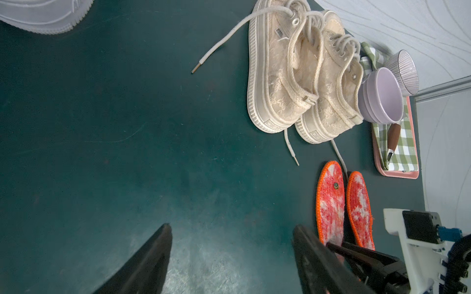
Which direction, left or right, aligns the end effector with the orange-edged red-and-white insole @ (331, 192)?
Right.
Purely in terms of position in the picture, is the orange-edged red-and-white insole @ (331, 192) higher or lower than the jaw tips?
Higher.
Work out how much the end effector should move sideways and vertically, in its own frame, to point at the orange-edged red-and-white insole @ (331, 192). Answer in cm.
Right by 18.1cm and down by 12.5cm.
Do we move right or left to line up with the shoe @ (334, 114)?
Right.
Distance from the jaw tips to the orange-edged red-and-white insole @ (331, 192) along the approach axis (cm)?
17.2cm.
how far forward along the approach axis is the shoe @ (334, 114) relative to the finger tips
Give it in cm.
17.5cm.
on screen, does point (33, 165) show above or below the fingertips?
Above.
